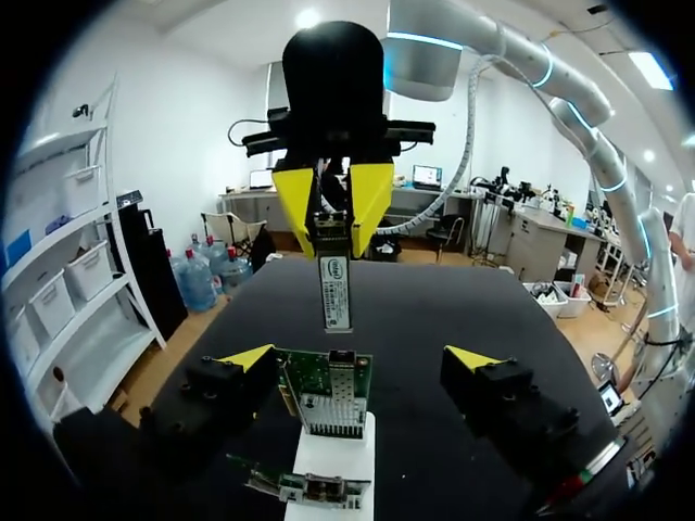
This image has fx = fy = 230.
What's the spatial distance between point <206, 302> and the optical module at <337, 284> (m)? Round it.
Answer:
Around 1.8 m, point to point.
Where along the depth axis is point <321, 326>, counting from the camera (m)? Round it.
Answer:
About 0.4 m.
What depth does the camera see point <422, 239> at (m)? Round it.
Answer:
Roughly 2.7 m from the viewpoint.
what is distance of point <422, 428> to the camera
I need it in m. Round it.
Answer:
Approximately 0.2 m.
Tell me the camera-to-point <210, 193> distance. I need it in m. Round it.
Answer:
Roughly 2.0 m.
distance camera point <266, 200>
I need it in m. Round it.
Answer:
Estimated at 2.9 m.
